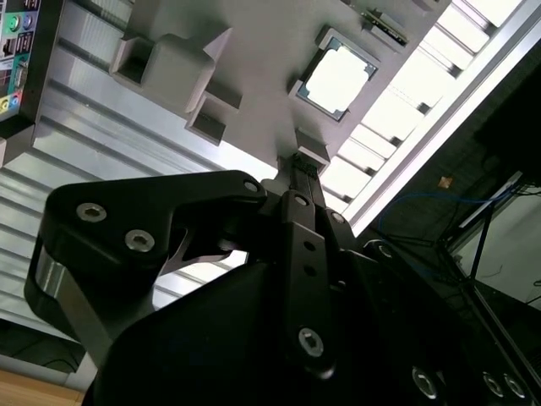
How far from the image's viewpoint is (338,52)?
0.271 metres

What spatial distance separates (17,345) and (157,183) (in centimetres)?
109.8

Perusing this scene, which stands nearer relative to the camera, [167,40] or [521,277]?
[167,40]

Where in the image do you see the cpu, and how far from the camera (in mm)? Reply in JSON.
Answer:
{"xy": [338, 76], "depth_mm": 280}

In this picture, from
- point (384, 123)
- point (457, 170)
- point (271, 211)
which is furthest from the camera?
point (457, 170)

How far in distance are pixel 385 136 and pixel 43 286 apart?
12.41 inches

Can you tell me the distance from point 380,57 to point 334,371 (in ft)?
0.924

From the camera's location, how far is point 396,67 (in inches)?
11.40

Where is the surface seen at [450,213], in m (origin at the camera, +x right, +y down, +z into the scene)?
(0.745, 0.046, 1.364)

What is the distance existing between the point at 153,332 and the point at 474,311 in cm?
128.5

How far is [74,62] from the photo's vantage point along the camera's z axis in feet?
0.956

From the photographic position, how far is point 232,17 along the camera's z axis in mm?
268

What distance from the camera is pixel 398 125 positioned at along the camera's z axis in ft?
1.066

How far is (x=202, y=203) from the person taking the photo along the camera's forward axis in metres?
0.101

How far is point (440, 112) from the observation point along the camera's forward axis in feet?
1.041

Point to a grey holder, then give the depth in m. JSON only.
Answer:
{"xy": [263, 85], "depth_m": 0.297}

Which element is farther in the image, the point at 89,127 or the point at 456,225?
the point at 456,225

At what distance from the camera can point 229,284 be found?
3.16 inches

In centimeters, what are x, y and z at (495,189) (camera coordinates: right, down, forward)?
(86.1, -5.0, 126.0)
